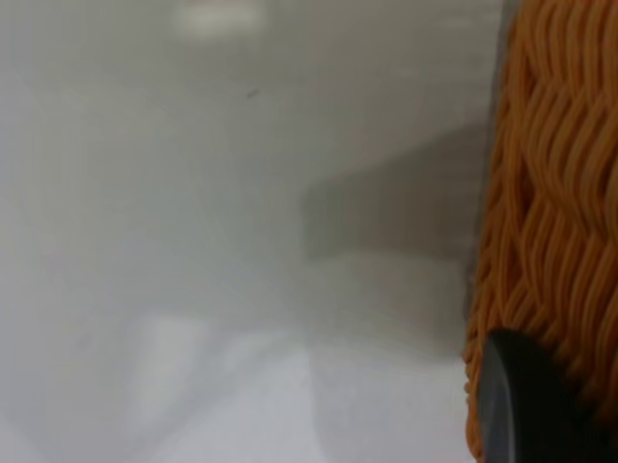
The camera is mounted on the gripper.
point-to-point distance the spot at pixel column 340, row 36–the spot at pixel column 363, row 232 (inches)	2.1
estimated depth of the spot at pixel column 210, row 220 (inches)	6.1
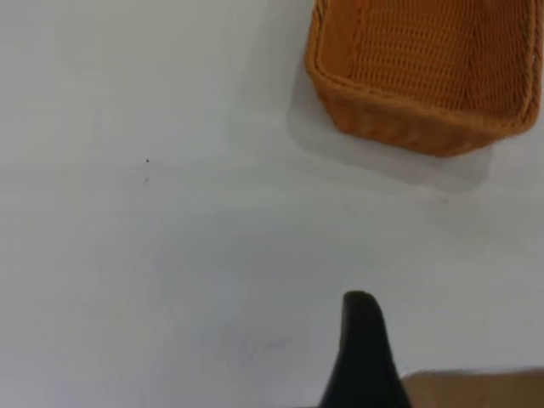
point-to-point distance the spot at pixel column 308, row 353–the spot at pixel column 70, row 164 (inches)	11.0
estimated depth of the wicker basket near column 409, row 120 (inches)	17.7
